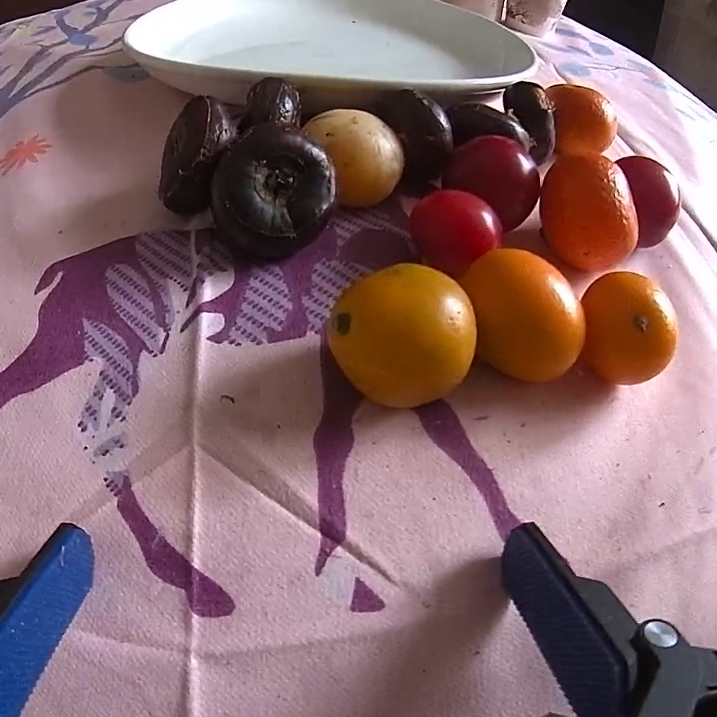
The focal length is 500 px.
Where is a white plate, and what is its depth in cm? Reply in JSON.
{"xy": [345, 43], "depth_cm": 28.2}
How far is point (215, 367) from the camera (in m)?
0.14
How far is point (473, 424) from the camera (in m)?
0.13
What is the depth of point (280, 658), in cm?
9.7
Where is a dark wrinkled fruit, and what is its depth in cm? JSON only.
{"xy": [273, 184], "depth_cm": 15.1}
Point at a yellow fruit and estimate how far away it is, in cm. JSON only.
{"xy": [403, 329], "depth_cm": 11.1}
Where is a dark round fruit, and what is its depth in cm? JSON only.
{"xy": [407, 112], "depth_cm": 16.6}
